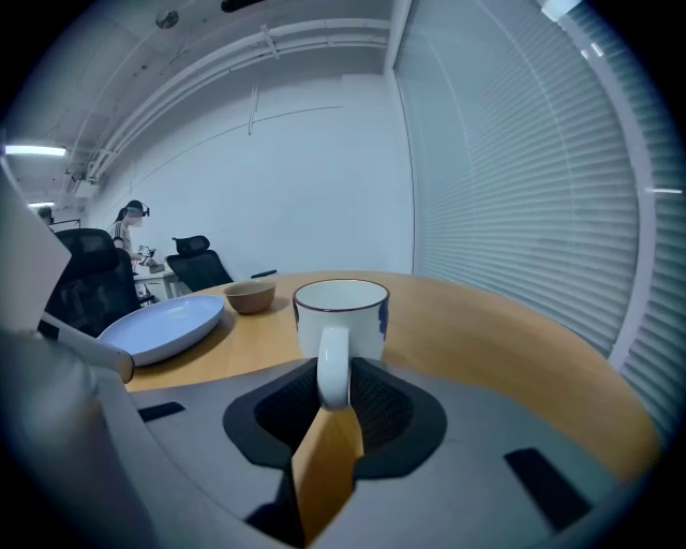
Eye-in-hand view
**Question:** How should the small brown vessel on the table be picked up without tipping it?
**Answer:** Grip it gently by its rim or sides and keep it level while lifting.

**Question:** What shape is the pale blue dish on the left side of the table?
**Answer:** Round and shallow

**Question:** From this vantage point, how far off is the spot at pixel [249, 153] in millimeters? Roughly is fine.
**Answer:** Around 1191 mm.

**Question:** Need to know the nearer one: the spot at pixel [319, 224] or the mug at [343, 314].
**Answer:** The mug at [343, 314].

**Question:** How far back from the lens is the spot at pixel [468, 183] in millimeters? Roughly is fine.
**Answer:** Around 483 mm.

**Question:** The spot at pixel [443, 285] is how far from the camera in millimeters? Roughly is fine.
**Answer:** Around 424 mm.

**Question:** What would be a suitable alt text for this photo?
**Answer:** A gripper reaches toward a white mug on a wooden table, with a plate and a bowl nearby in an office.

